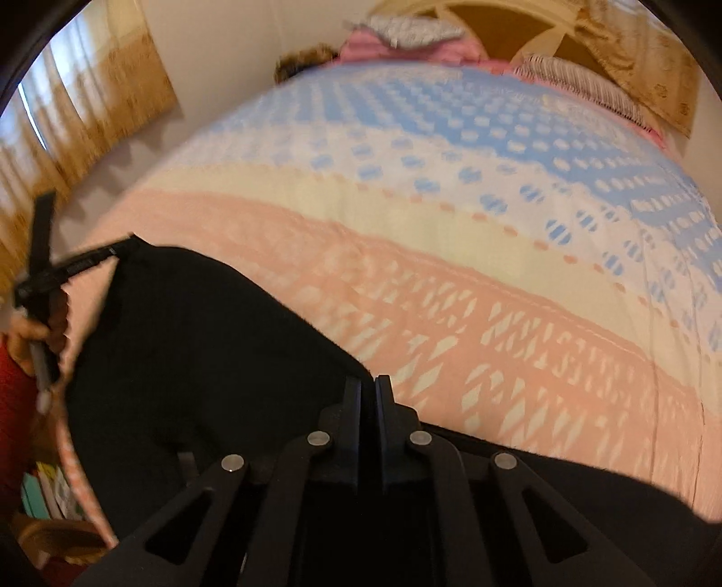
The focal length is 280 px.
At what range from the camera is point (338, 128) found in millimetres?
380

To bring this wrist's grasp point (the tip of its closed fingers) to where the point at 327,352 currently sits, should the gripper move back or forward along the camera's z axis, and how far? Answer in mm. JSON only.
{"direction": "forward", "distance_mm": 28}

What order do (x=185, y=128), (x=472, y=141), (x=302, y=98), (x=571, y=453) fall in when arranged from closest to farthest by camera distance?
1. (x=571, y=453)
2. (x=472, y=141)
3. (x=302, y=98)
4. (x=185, y=128)

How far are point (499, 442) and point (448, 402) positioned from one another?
0.038m

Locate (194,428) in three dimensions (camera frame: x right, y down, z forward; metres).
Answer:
(-0.105, 0.074, 0.138)

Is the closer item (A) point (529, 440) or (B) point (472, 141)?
(A) point (529, 440)

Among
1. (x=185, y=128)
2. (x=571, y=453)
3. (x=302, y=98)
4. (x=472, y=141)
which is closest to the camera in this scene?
(x=571, y=453)

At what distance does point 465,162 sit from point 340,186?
0.152m

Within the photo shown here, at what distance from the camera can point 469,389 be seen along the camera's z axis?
0.478 ft

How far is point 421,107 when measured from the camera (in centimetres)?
40.8

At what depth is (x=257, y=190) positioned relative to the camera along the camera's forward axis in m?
0.308

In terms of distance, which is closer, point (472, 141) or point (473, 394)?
point (473, 394)

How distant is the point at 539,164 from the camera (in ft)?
0.892

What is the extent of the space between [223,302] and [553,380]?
0.233 m

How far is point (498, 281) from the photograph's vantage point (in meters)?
0.189

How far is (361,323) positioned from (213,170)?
0.415 metres

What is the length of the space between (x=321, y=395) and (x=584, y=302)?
204mm

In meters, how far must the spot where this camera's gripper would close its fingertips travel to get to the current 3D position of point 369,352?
0.041

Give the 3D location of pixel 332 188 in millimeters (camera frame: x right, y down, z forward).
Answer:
(-33, -134, 282)

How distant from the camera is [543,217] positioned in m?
0.219

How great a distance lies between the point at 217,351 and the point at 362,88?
702 mm

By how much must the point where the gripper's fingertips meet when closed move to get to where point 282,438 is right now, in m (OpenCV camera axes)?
(-0.043, 0.031, 0.001)

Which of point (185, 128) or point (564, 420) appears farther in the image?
point (185, 128)

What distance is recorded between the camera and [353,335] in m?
0.178

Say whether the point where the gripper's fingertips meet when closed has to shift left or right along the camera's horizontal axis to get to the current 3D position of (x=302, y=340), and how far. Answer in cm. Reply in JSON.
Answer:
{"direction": "left", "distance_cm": 3.7}

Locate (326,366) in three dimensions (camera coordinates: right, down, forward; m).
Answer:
(-0.020, 0.031, 0.151)

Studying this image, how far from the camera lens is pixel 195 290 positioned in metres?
0.199
